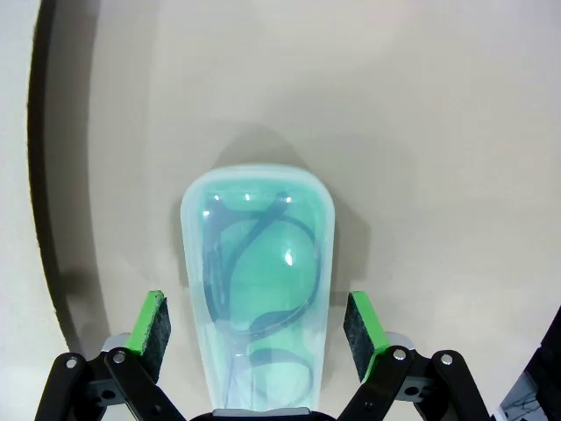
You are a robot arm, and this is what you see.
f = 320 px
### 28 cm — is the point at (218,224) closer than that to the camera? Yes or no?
Yes.

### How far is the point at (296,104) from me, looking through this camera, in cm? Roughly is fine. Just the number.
13

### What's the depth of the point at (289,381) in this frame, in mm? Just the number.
148

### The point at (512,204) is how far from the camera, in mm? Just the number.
133

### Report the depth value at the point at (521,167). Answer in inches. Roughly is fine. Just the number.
5

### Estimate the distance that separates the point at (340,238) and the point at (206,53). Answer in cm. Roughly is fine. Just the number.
10

